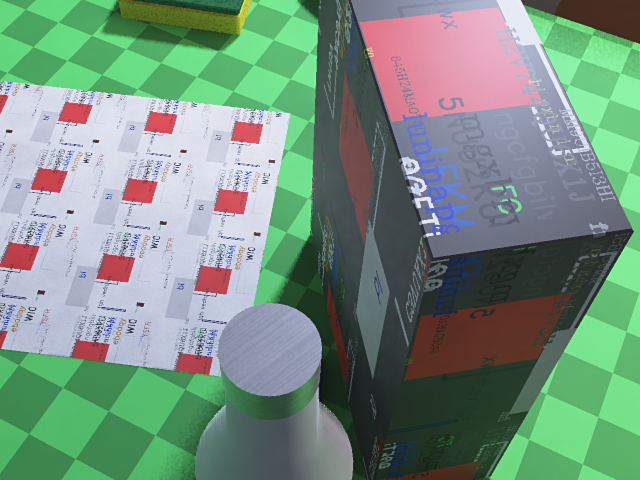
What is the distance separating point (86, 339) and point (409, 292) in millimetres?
269

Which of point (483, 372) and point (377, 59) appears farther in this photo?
point (483, 372)

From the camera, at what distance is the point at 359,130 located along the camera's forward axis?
0.343 m

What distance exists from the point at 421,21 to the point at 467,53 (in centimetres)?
2.3

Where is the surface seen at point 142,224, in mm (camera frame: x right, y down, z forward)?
(-115, -10, 550)

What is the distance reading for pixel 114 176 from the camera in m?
0.572

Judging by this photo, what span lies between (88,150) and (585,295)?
38.8cm

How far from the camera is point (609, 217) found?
272 mm

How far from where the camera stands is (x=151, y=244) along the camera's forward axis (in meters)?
0.541

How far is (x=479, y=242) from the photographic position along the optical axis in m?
0.265

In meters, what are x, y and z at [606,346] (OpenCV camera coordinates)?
(0.172, 0.064, 0.510)

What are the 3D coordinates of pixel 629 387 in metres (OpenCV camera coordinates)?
(0.181, 0.086, 0.495)

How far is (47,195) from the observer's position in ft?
1.840

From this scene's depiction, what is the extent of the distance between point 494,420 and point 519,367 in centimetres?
5.5

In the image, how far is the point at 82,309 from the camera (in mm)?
513

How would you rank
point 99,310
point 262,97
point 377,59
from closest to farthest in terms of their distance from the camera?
1. point 377,59
2. point 99,310
3. point 262,97

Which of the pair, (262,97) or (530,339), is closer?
(530,339)

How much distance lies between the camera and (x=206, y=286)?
52.5cm

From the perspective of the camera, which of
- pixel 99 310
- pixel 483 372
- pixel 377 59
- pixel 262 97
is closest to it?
pixel 377 59

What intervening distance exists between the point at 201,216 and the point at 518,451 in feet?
0.804

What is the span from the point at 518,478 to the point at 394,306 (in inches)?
7.50

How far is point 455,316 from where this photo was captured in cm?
29.5

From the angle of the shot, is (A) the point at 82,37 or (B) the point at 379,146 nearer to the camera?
(B) the point at 379,146
